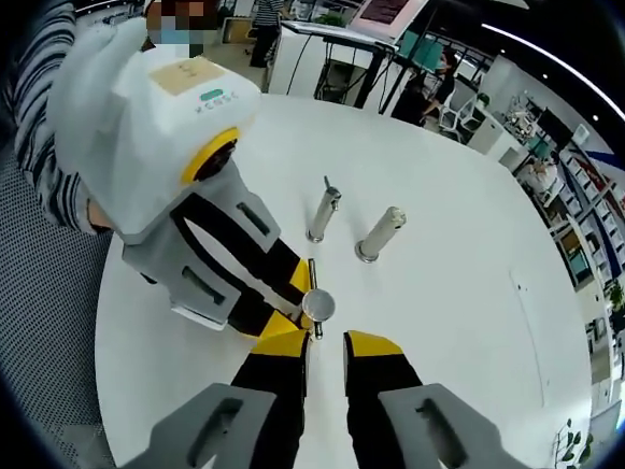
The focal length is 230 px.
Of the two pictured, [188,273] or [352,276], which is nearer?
[188,273]

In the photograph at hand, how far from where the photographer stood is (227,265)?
19.0cm

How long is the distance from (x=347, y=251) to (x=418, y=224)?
0.410 feet

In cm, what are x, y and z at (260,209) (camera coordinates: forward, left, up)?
(14.0, 3.2, 1.6)

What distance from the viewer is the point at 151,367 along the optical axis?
12.0 cm

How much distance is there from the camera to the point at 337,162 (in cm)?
31.6

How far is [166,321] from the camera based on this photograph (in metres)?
0.15

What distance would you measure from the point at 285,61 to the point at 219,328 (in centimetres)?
193.2

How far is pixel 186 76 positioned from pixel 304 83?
1909mm

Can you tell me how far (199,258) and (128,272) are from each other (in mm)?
125

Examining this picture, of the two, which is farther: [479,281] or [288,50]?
[288,50]

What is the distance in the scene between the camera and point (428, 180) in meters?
0.37

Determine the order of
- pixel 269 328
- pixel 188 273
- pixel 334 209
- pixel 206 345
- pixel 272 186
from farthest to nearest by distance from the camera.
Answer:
pixel 272 186 → pixel 334 209 → pixel 206 345 → pixel 269 328 → pixel 188 273

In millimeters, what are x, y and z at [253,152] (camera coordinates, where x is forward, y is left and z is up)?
(286, 80, 111)

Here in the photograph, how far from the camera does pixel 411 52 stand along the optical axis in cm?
110.7

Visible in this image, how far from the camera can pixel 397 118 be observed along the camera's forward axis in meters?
1.94

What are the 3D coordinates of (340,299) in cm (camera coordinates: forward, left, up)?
(19.8, -2.5, -5.9)

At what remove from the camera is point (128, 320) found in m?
0.13

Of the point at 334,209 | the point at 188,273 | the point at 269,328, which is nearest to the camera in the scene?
the point at 188,273

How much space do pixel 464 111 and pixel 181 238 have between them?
3566 mm

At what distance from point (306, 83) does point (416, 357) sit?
1924 mm

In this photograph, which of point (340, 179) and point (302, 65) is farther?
point (302, 65)

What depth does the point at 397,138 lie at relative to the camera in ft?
1.42
